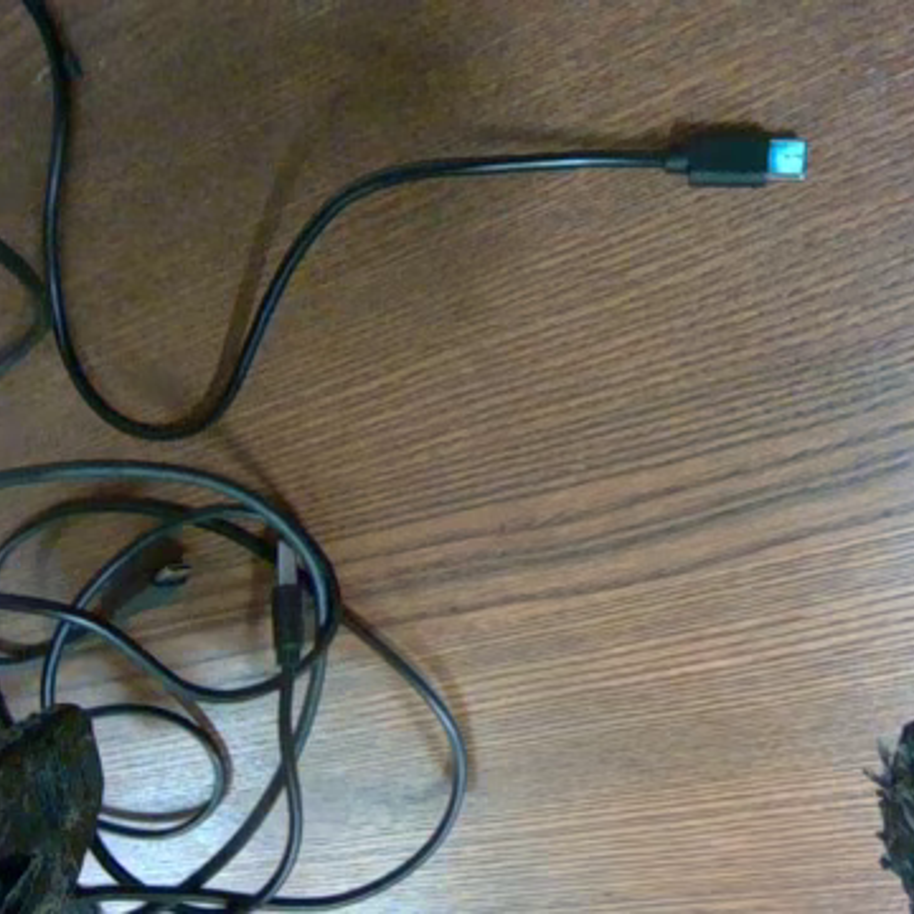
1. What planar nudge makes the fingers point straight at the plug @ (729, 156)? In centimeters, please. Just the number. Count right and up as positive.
(4.6, 5.7)
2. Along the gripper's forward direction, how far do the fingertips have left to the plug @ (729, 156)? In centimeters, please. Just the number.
10.6
